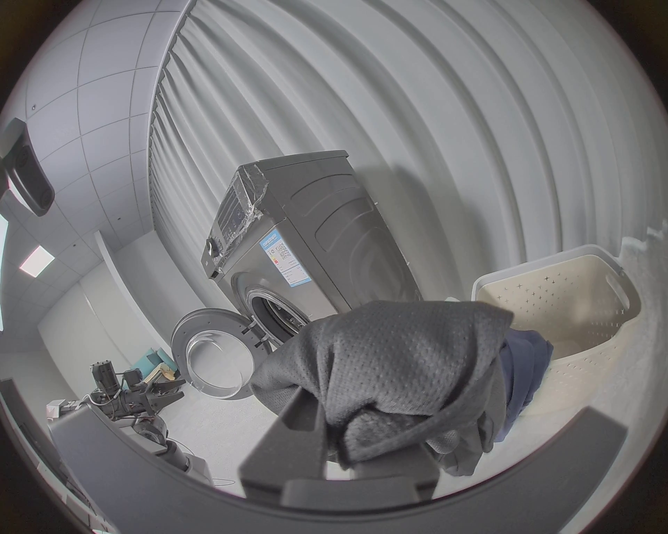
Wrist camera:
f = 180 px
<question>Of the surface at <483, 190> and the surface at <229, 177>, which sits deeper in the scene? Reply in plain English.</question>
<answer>In this photo, of the surface at <483, 190> and the surface at <229, 177>, the more distant one is the surface at <229, 177>.</answer>
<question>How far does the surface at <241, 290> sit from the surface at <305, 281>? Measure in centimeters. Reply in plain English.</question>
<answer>The real-world distance between the surface at <305, 281> and the surface at <241, 290> is approximately 35.9 cm.</answer>
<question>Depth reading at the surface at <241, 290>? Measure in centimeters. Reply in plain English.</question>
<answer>The surface at <241, 290> appears at a camera distance of 57.1 cm.</answer>
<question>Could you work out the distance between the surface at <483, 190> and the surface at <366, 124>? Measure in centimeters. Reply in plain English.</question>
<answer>As the crow flies, the surface at <483, 190> to the surface at <366, 124> is 50.1 cm.</answer>
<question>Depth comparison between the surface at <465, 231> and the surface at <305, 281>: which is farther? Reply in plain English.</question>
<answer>Measured from the camera, the farther of the surface at <465, 231> and the surface at <305, 281> is the surface at <465, 231>.</answer>
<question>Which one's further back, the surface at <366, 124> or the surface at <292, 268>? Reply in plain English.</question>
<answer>Looking at the surface at <366, 124> and the surface at <292, 268>, the one further back is the surface at <366, 124>.</answer>
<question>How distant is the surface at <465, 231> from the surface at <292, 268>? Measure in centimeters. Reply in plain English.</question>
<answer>As the crow flies, the surface at <292, 268> to the surface at <465, 231> is 67.5 cm.</answer>
